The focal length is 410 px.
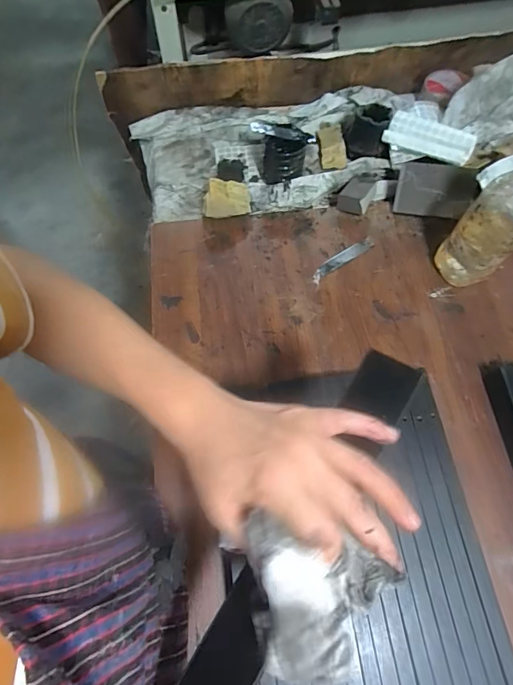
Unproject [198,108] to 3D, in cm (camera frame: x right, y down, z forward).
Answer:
(-10.0, -40.3, 69.6)

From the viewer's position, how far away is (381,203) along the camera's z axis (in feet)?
2.09

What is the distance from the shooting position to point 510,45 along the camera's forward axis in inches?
26.07

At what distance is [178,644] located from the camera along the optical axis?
35.0 centimetres

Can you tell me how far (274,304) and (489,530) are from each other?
35.5cm

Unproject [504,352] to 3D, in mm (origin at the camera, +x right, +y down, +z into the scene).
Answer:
(318, 11, 549)

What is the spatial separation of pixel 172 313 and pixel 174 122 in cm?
36.2

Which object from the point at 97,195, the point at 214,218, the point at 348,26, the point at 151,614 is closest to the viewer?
the point at 151,614

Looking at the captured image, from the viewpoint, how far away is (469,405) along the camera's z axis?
523 millimetres

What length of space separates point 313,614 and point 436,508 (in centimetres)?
27.7

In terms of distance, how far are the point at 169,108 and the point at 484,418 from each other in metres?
0.68

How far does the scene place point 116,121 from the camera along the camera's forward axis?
0.72 metres

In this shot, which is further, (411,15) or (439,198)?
(411,15)

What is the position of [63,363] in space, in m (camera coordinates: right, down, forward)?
(-0.151, 0.016, 0.318)

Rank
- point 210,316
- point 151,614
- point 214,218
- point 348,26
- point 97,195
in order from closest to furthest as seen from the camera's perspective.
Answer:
point 151,614 < point 210,316 < point 214,218 < point 348,26 < point 97,195

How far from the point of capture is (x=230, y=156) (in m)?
0.68

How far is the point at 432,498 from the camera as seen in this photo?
452 mm

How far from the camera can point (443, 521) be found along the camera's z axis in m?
0.44

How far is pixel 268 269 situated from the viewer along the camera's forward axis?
589mm

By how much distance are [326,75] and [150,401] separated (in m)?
0.65

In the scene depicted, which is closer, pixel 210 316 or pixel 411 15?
pixel 210 316

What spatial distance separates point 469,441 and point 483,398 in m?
0.06

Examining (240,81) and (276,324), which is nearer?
(276,324)
